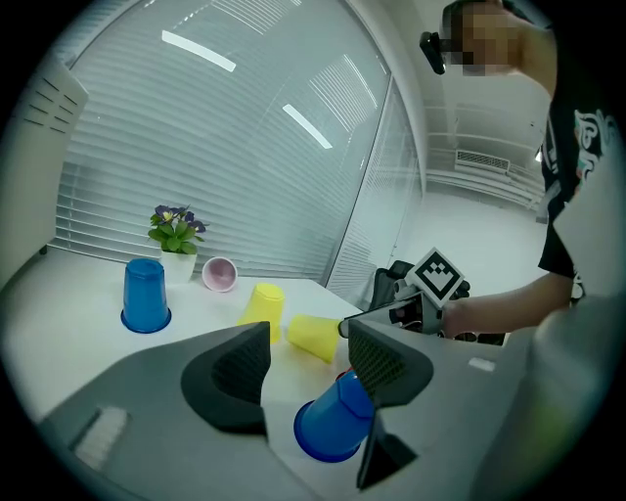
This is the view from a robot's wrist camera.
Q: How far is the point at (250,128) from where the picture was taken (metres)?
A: 0.304 meters
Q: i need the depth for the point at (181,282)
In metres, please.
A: 0.226 meters
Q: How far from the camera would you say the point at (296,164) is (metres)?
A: 0.439 meters
